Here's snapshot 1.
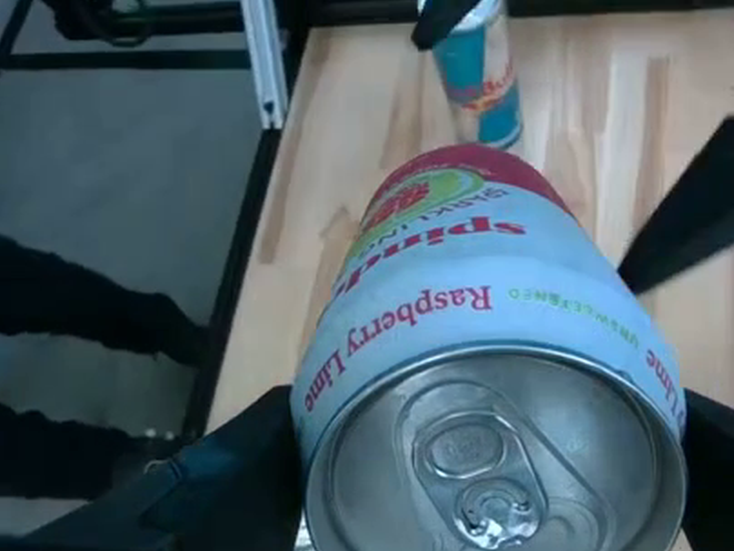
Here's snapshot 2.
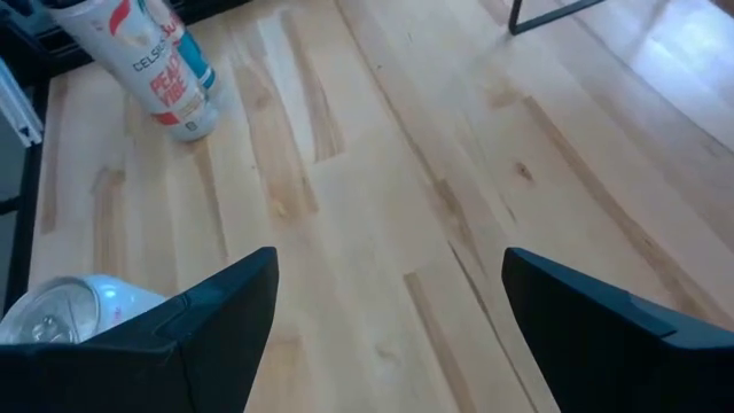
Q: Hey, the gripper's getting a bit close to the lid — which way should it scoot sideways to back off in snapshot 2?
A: Right
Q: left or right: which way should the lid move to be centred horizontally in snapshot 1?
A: Left
